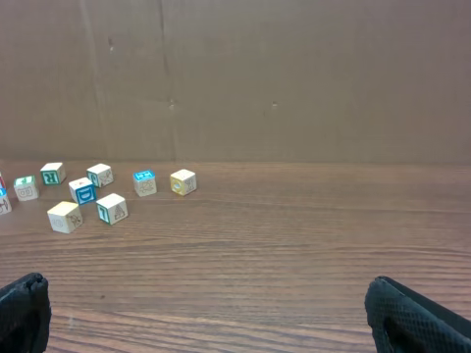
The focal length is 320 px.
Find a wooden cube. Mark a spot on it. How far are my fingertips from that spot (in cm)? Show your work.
Where the fingertips would meet: pixel (214, 292), depth ≈ 9.5 cm
Wooden cube: pixel (64, 214), depth ≈ 42.9 cm
Forward = object depth − fingertip depth = 42.9 − 9.5 = 33.4 cm
Right of the fingertips ≈ -20.4 cm
Down from the fingertips ≈ 1.8 cm
Straight-line distance = √(forward² + right² + down²) = √(33.4² + (-20.4)² + 1.8²) = 39.2 cm
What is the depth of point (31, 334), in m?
0.086
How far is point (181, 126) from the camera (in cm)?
62.6
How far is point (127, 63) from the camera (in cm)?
58.8
